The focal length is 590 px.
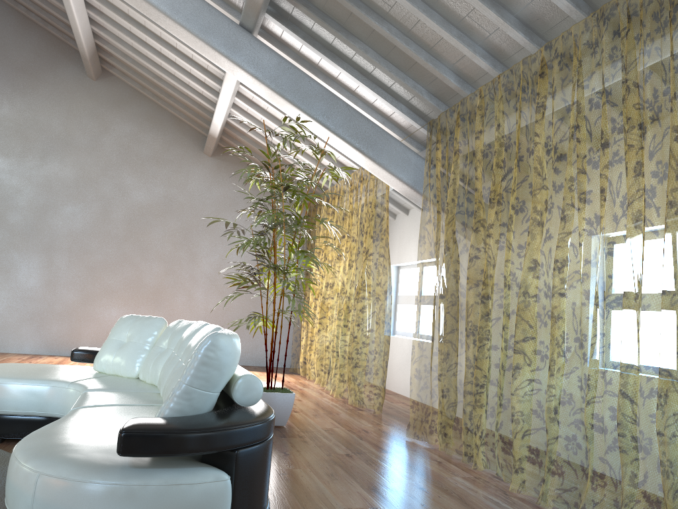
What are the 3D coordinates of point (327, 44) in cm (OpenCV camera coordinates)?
(-10, -178, 500)

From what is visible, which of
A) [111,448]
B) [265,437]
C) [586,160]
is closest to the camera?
[111,448]

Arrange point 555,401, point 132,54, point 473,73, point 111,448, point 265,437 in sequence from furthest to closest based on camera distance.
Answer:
1. point 555,401
2. point 132,54
3. point 473,73
4. point 265,437
5. point 111,448

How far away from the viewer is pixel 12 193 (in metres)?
8.38

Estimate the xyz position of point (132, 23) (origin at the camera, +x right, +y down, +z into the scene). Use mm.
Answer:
(-2349, -2628, 6687)

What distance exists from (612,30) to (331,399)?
240 inches

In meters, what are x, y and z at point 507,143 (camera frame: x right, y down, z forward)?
(2.81, -1.85, 9.79)

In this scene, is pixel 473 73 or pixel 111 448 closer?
pixel 111 448

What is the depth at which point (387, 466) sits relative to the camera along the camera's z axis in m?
3.59

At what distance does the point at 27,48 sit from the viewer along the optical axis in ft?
28.1

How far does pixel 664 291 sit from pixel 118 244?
903cm

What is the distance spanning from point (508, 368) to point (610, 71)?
4.47 metres

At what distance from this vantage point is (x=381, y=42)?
4.56 meters

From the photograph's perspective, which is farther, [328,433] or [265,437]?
[328,433]

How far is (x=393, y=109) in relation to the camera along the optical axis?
526 centimetres

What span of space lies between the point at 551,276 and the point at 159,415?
7.37 metres

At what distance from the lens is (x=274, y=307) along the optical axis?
4660 mm

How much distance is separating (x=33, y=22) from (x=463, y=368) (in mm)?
8614

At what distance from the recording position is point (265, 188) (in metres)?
9.44

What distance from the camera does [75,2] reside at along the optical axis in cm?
657

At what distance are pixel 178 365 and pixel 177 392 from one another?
0.76 meters

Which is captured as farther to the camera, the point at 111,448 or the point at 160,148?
the point at 160,148

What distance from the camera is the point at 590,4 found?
3.23m
